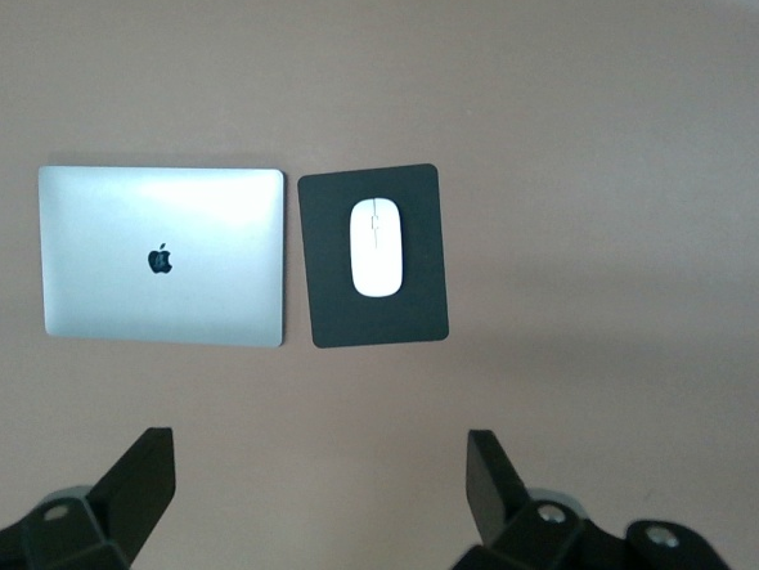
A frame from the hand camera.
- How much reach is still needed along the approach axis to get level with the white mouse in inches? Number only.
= 16
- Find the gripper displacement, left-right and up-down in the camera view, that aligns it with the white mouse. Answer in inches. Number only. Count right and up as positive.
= (+1, +3)
